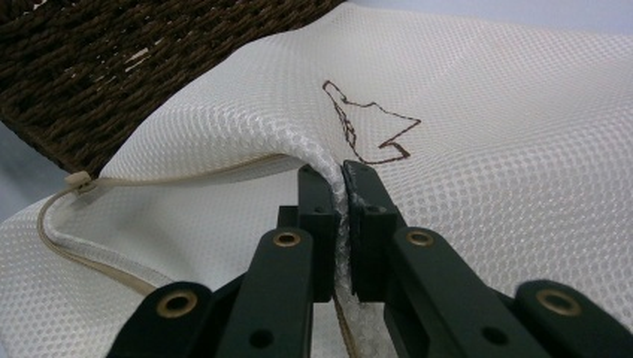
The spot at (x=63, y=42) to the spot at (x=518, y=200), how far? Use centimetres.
24.6cm.

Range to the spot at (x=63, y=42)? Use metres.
0.183m.

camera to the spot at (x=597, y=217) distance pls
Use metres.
0.124m.

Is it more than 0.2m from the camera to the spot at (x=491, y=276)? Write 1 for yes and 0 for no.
0

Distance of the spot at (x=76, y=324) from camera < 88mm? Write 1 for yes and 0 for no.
0

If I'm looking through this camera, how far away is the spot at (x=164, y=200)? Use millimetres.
170mm.

